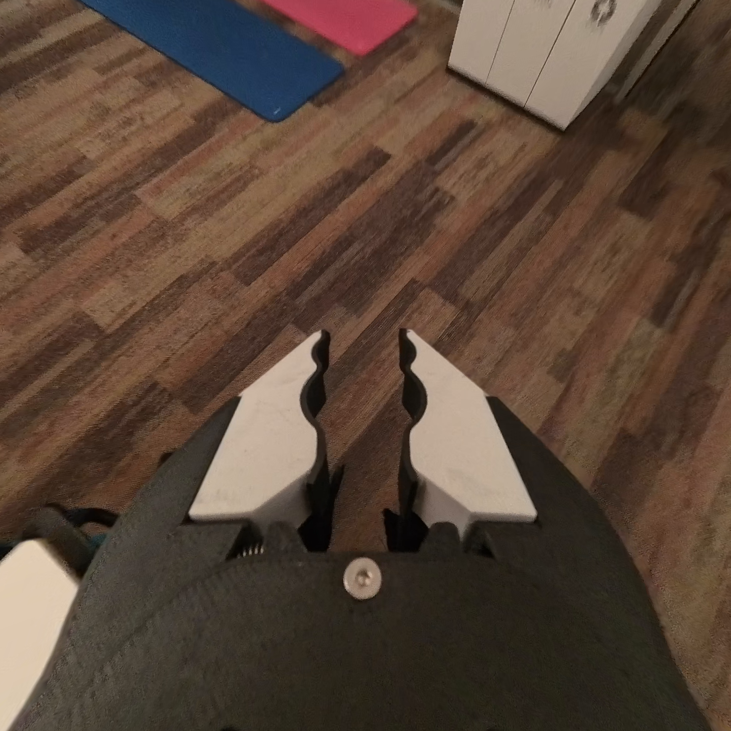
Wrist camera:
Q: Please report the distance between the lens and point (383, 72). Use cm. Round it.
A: 175 centimeters
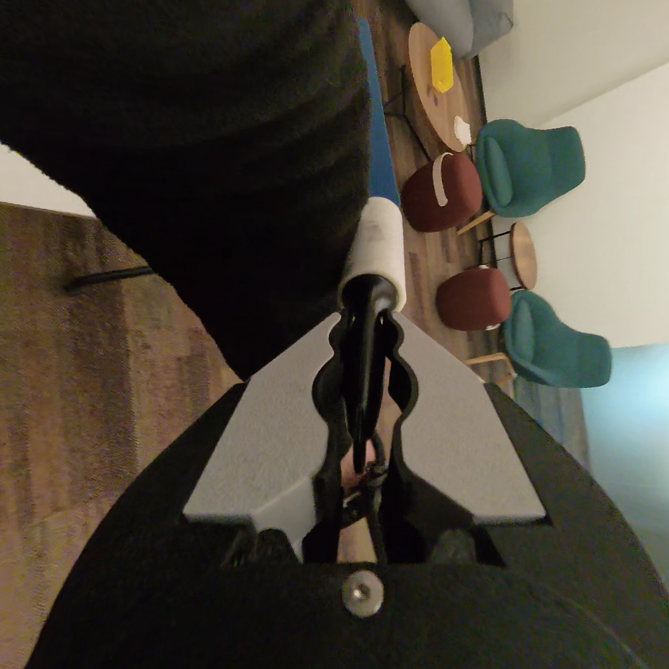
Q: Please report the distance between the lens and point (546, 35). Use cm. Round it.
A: 336 centimeters
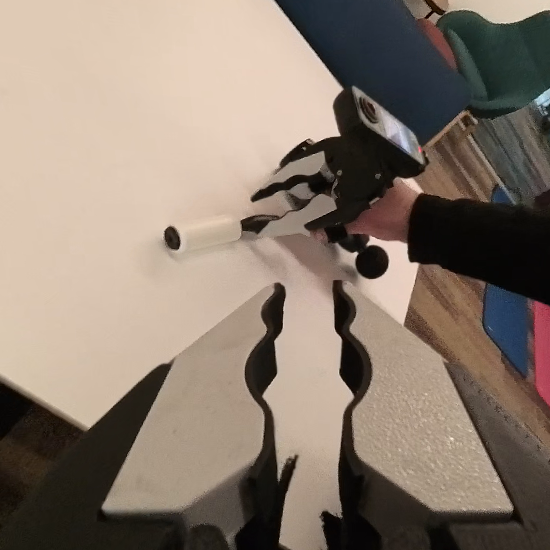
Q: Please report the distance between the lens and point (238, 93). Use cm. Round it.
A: 60 centimeters
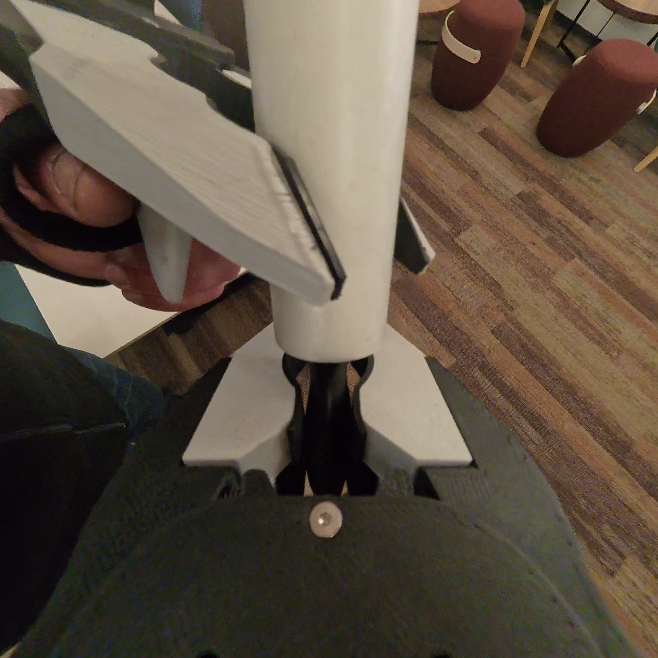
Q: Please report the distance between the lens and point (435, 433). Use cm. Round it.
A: 7 centimeters
